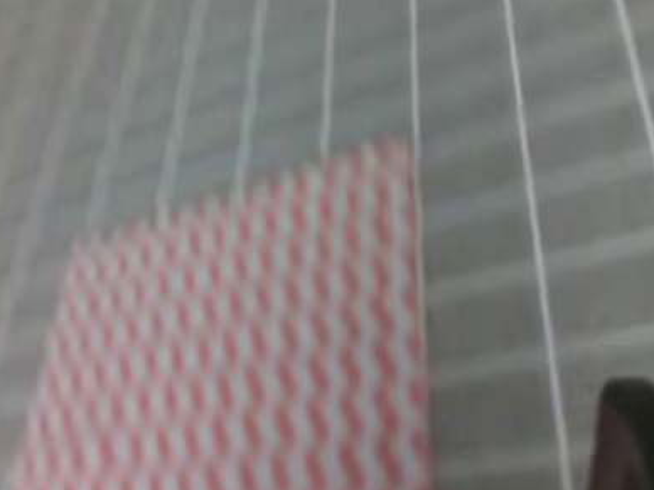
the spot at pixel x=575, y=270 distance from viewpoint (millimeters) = 375
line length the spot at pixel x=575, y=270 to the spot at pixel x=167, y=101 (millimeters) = 278
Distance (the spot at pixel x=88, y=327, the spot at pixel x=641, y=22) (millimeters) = 279
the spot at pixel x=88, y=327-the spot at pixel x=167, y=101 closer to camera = spot at pixel x=88, y=327
